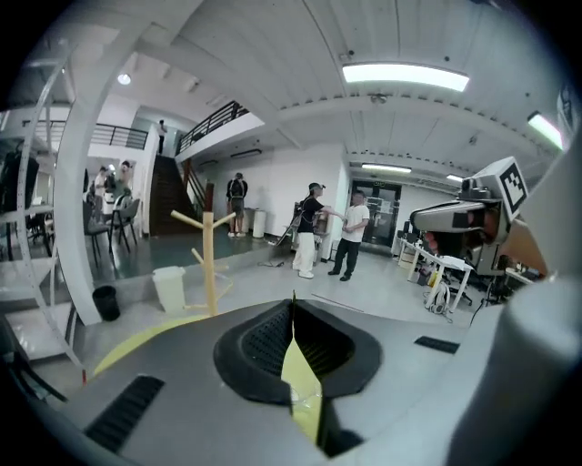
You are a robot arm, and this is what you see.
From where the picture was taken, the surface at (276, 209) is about 3.63 metres away.
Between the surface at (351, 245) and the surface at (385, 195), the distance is 3.58 metres.
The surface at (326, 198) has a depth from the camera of 3.04 metres.
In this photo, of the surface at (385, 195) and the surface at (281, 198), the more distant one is the surface at (385, 195).
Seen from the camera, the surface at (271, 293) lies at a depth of 1.77 metres.
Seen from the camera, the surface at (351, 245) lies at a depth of 2.32 metres.
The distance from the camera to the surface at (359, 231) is 2.25 metres.
